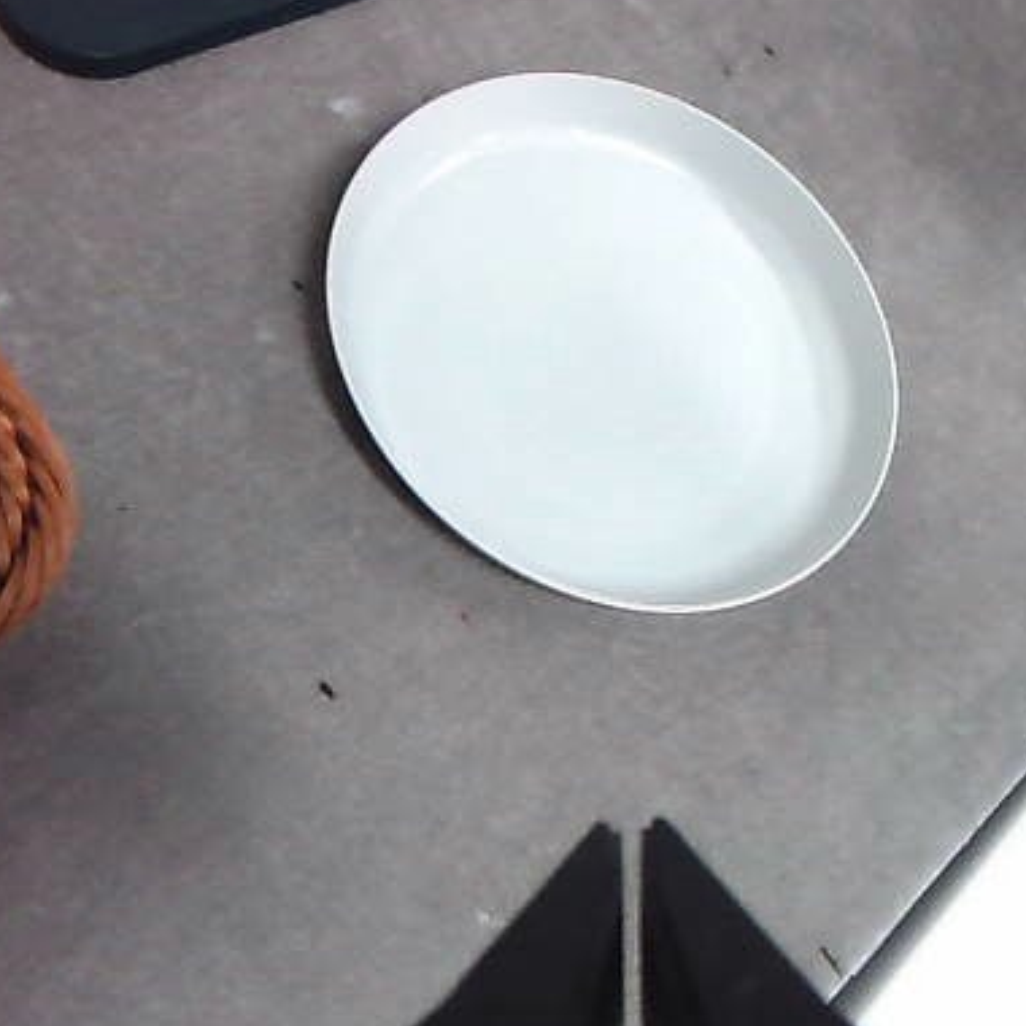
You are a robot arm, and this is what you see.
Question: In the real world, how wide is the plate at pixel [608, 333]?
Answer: 18.8 centimetres

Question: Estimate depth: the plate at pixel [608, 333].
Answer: 39.4 centimetres

